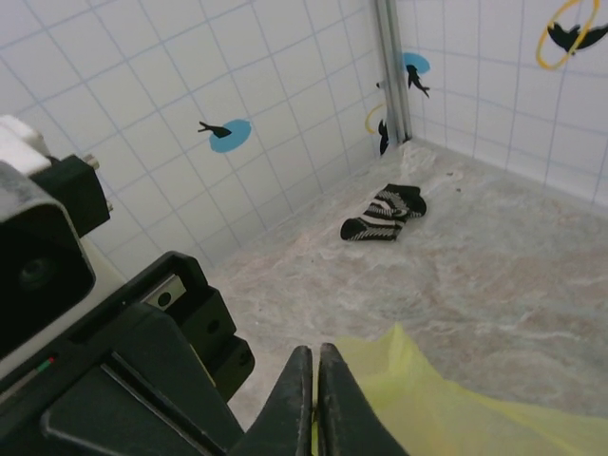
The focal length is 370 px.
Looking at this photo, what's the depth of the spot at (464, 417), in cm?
About 40.9 cm.
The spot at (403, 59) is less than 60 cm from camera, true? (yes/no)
No.
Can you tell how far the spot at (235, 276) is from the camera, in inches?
About 27.0 in.
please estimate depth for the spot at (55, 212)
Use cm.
About 9.0 cm.
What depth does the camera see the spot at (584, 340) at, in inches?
About 17.0 in.
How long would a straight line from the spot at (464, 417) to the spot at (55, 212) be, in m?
About 0.451 m.
